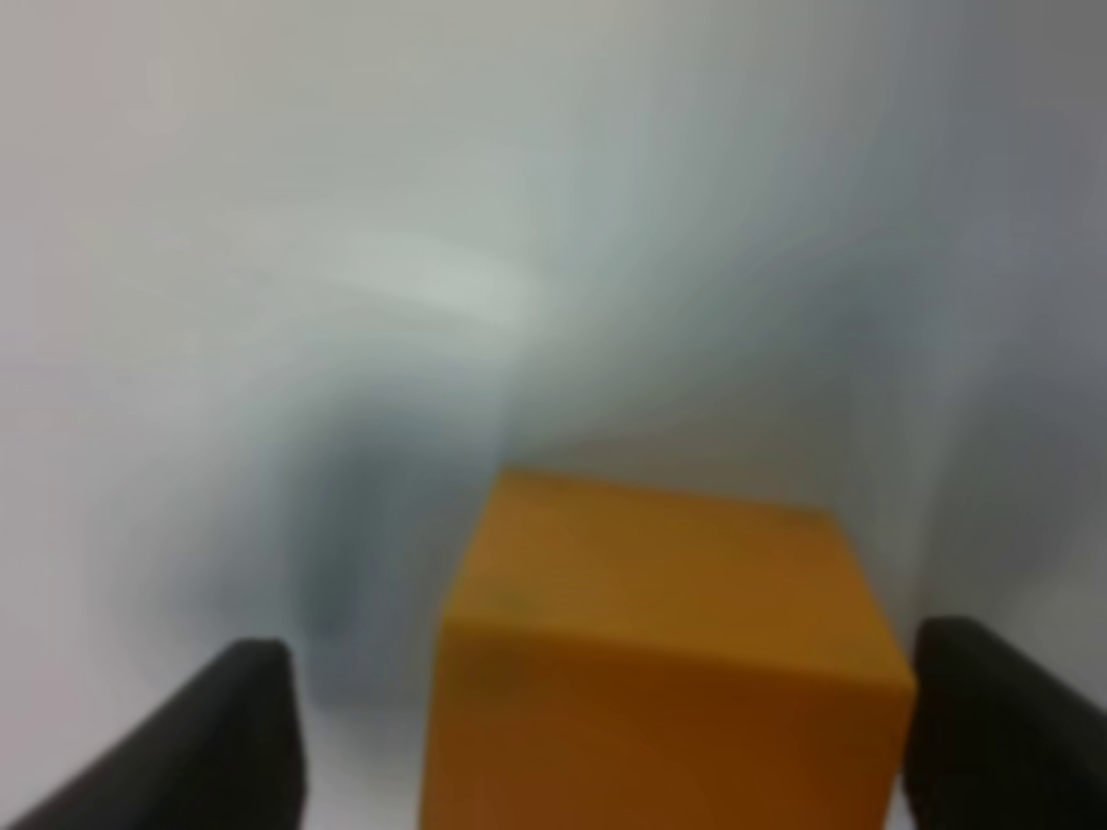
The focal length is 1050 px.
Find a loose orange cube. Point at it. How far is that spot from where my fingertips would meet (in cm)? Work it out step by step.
Where the fingertips would meet: at (578, 678), depth ≈ 12.0 cm
Loose orange cube: at (666, 664), depth ≈ 9.2 cm
Forward = object depth − fingertip depth = 9.2 − 12.0 = -2.8 cm
Right of the fingertips ≈ 0.7 cm
Down from the fingertips ≈ -0.8 cm
Distance = √(forward² + right² + down²) = √((-2.8)² + 0.7² + (-0.8)²) = 3.0 cm
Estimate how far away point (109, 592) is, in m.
0.13
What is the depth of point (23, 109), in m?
0.12
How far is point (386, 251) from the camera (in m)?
0.12
